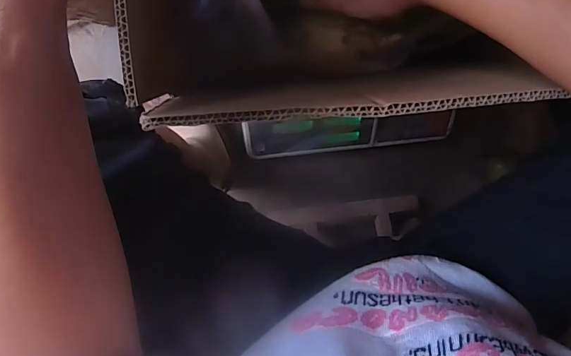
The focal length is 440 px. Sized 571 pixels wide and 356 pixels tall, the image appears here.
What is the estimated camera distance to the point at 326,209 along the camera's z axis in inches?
26.31

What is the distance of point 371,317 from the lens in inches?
10.69

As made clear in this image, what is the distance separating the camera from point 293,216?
0.667m

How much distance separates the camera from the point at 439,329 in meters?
0.238
